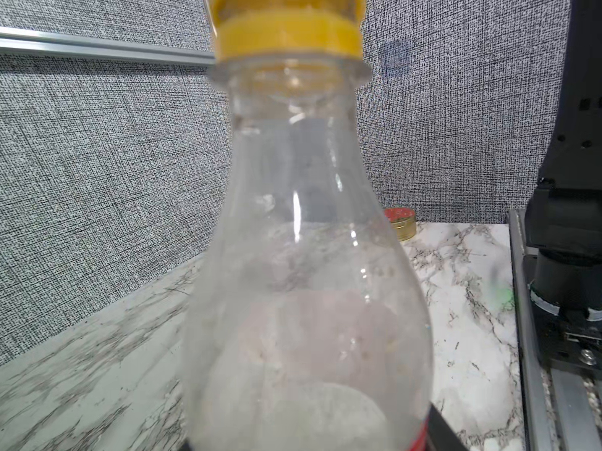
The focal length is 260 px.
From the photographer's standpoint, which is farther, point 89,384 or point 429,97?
point 429,97

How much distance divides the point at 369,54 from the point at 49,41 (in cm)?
60.3

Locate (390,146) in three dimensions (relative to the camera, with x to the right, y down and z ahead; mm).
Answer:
(223, -181, 617)

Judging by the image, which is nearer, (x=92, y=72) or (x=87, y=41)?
(x=87, y=41)

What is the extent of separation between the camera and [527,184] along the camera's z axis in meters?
0.491

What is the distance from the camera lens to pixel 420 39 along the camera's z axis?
0.508 metres

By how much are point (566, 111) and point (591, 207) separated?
0.276ft

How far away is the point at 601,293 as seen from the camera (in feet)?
0.795

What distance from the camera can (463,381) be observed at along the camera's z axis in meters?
0.235

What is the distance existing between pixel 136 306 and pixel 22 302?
0.189m

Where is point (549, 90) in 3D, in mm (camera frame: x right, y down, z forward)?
(442, -225, 426)

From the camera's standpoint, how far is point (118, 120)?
603mm

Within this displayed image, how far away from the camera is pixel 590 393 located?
20.0 centimetres

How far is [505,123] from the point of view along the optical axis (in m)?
0.477

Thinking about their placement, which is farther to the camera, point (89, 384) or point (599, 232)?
point (89, 384)

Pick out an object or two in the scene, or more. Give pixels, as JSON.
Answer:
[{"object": "tall bottle", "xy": [302, 274]}]

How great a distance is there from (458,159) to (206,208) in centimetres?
65.9

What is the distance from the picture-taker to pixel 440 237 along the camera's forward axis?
0.491 meters
